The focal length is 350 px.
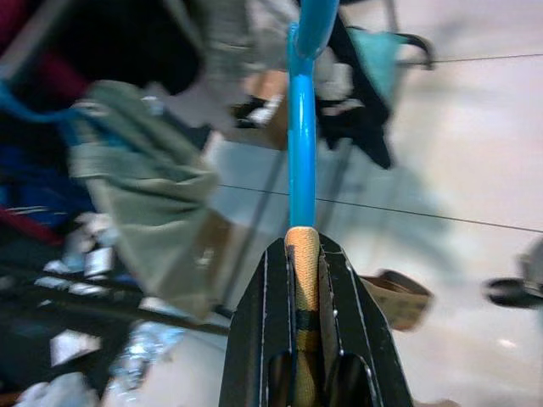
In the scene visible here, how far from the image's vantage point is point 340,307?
0.242 feet

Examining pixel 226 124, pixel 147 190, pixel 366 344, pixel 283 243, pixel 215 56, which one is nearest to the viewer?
pixel 366 344

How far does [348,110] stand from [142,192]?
1.369 ft

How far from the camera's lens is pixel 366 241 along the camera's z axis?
3.224ft

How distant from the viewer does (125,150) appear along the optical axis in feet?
1.242

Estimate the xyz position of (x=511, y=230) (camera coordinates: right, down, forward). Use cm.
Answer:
(58.7, 7.0, 84.3)

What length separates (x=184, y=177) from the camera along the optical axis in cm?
43.7

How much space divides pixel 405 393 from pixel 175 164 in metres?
0.418

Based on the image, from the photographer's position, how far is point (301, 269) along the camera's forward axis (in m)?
0.089

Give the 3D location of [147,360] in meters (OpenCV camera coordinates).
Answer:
(-0.403, 0.508, 1.098)

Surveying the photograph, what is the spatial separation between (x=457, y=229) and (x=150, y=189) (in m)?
0.811

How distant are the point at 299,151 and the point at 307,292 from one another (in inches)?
1.78

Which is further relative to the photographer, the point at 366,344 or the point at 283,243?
the point at 283,243

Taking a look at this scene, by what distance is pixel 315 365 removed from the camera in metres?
0.076

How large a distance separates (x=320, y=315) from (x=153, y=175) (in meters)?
0.348

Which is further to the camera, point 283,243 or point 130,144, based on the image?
point 130,144

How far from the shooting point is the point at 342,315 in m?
0.072

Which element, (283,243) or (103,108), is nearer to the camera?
(283,243)

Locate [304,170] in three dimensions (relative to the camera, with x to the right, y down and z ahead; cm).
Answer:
(1.0, -1.0, 10.7)

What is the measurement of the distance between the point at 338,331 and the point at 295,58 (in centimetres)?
9.1

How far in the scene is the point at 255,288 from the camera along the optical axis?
8.1 centimetres

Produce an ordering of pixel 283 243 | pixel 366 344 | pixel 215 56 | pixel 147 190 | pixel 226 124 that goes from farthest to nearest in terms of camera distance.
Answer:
pixel 226 124 → pixel 215 56 → pixel 147 190 → pixel 283 243 → pixel 366 344

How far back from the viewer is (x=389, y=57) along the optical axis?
38.38 inches
